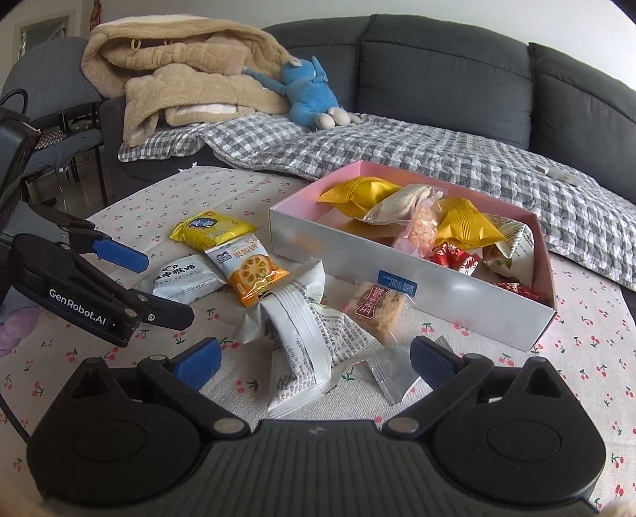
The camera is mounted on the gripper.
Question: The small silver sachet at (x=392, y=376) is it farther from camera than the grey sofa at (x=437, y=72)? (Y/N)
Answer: N

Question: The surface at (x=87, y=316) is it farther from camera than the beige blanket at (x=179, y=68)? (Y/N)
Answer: N

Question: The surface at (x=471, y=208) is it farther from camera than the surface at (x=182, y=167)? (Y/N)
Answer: N

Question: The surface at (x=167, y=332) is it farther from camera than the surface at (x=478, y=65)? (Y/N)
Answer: N

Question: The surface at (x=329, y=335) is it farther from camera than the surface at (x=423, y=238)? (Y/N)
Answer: N

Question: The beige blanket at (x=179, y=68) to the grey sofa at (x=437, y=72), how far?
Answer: From the beige blanket at (x=179, y=68) to the grey sofa at (x=437, y=72) it is 772 mm.

